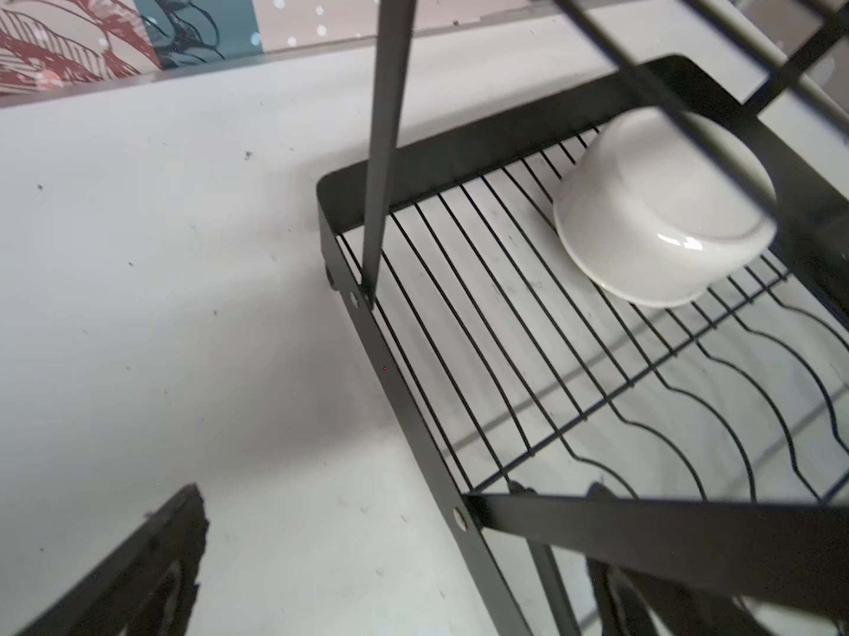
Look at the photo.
(1) Which way is the white bowl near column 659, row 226 from the fingertips, left or right, and how far?
Solution: right: 5.5 inches
(2) What lateral correction lines the TCP up with the dish rack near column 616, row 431?
Solution: right: 5.1 inches
(3) tcp to the white bowl along the approach axis, how far
Solution: 5.1 inches
(4) How far forward until the jaws are level with the dish rack?
Solution: 3.9 inches
